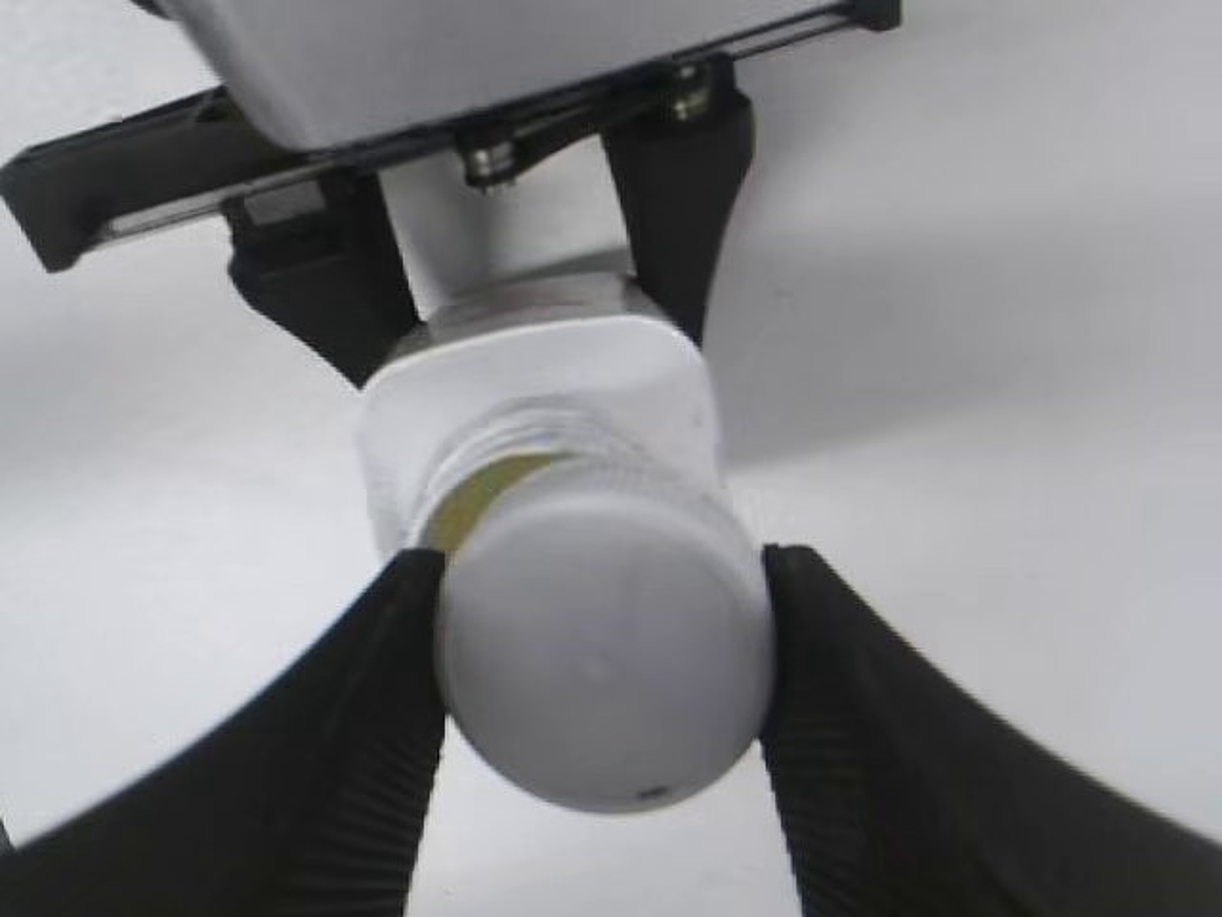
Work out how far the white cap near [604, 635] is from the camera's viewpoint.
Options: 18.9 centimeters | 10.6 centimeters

10.6 centimeters

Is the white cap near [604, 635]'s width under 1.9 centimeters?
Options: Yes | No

No

